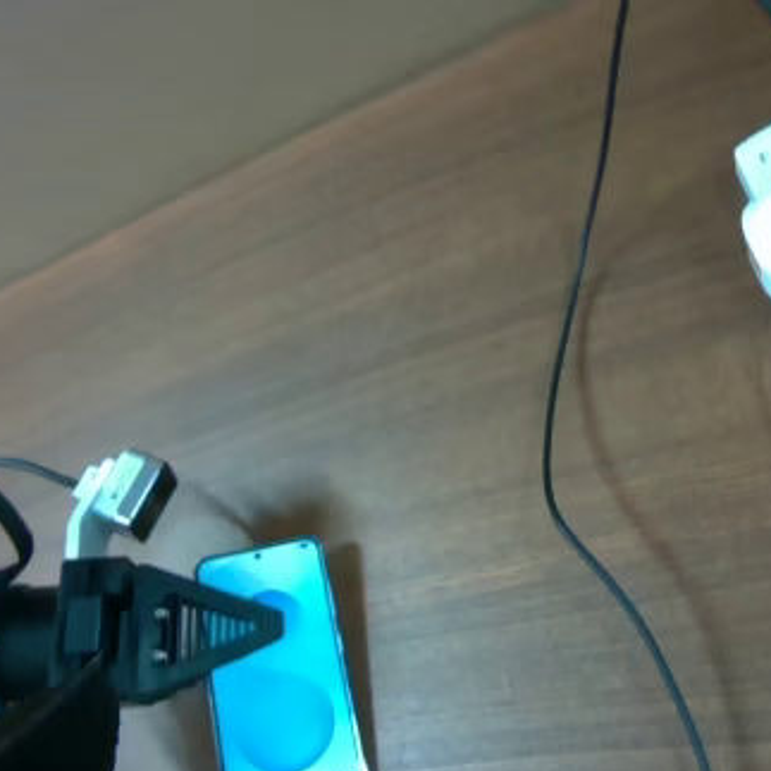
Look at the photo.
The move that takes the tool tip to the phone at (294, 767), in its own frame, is 9 cm to the left, 25 cm down and 21 cm forward.
